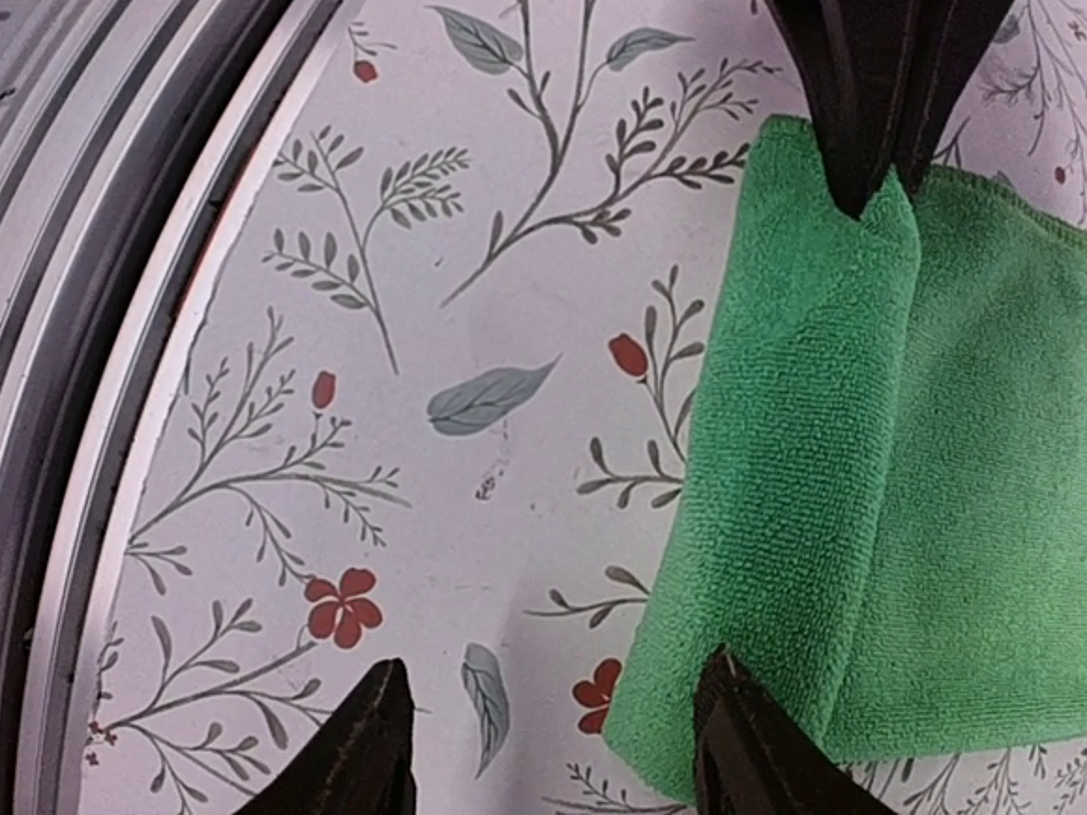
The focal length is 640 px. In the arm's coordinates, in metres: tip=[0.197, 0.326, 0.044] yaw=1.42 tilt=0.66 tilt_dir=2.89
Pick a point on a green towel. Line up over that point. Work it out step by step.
Green towel: pixel (908, 533)
Going straight down, the gripper lands at: (540, 638)
Error right in the image ≈ 0.082 m
Error up in the image ≈ 0.019 m
Image right, in the arm's axes = (cos(yaw), sin(yaw)) = (cos(1.42), sin(1.42)) = (0.150, 0.989)
Image up, in the arm's axes = (-sin(yaw), cos(yaw)) = (-0.989, 0.150)
Move = error right × image right + error up × image up = 0.082 × (0.150, 0.989) + 0.019 × (-0.989, 0.150) = (-0.006, 0.084) m
Goal = tip + move = (0.197, 0.326) + (-0.006, 0.084) = (0.191, 0.410) m
Distance to move = √((-0.006)² + 0.084²) = 0.084 m
Lined up before moving (within 0.02 m)? 0.084 ≥ 0.02, so no
